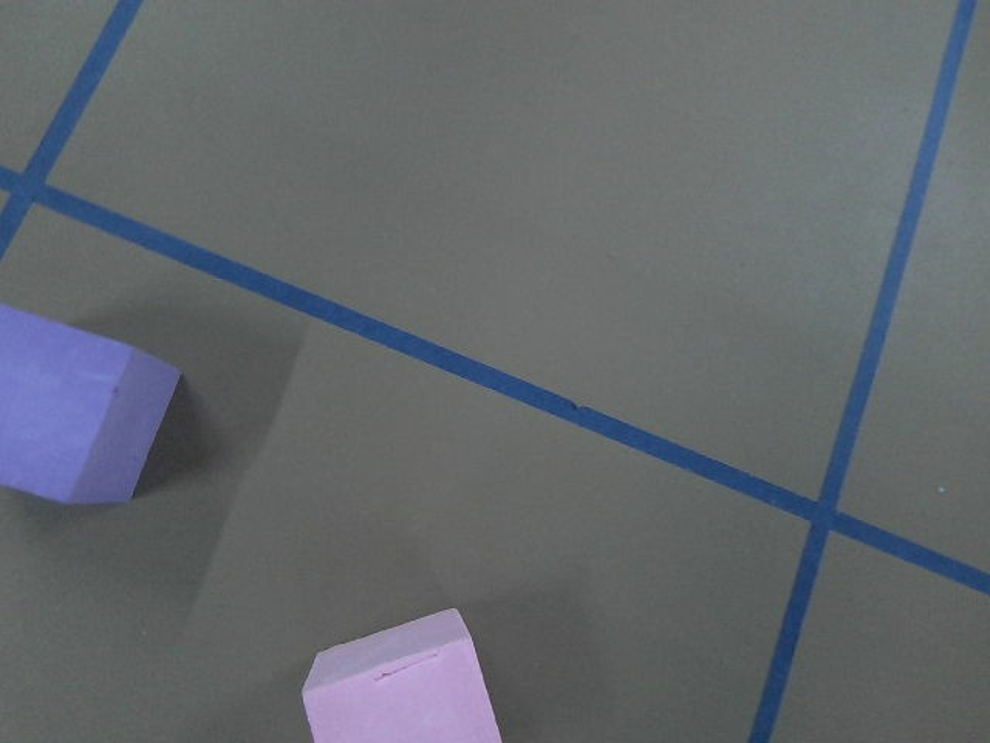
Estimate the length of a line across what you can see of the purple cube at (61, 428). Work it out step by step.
Real span ≈ 5.9 cm
Endpoints: (39, 496), (92, 334)
Apparent span = sqrt((92 - 39)^2 + (496 - 334)^2) = 170 px
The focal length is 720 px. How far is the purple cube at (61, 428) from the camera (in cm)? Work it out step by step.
Distance from the camera = focal length * real span / apparent span = 720 * 5.9 / 170 = 25.0 cm
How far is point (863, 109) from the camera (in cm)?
38.6
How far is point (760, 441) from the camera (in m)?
0.35
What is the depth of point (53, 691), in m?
0.29
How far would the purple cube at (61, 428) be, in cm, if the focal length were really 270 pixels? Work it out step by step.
Distance from the camera = focal length * real span / apparent span = 270 * 5.9 / 170 = 9.4 cm
